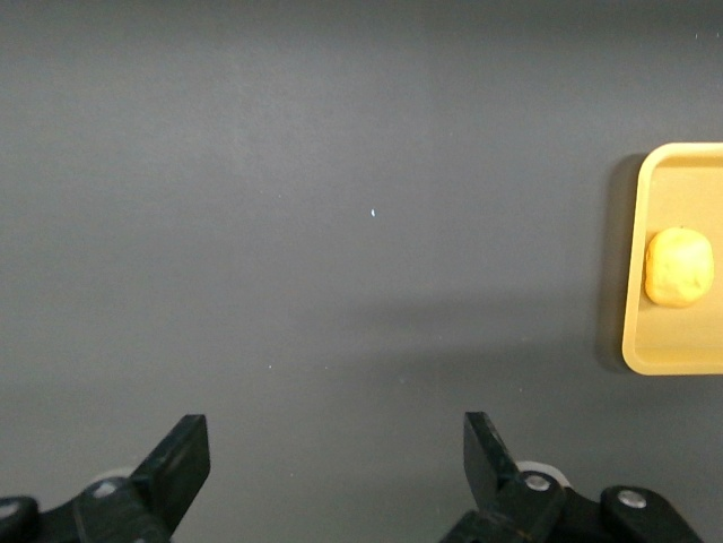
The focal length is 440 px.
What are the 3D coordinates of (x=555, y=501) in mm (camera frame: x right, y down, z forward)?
(43, 51, 99)

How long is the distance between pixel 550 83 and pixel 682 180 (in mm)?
192

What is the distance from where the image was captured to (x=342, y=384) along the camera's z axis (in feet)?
1.759

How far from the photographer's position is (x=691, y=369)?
52.0 cm

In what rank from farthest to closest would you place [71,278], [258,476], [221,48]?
[258,476]
[71,278]
[221,48]

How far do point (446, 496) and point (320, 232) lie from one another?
376 mm

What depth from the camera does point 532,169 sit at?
1.637 feet

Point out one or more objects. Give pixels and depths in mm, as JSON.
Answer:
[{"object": "tray", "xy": [677, 353], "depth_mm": 532}]

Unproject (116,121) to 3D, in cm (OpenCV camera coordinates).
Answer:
(-27.2, -17.0, 47.6)

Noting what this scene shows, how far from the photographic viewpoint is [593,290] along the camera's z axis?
526 mm

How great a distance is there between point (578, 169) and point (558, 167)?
0.024 m

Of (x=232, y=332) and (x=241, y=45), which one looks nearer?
(x=241, y=45)

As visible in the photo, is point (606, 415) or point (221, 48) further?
point (606, 415)

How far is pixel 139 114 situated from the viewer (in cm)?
47.6

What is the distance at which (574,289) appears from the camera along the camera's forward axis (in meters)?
0.525

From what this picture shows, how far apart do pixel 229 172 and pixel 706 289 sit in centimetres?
54.3

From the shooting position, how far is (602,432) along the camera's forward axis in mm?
558

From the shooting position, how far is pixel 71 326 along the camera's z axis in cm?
51.4
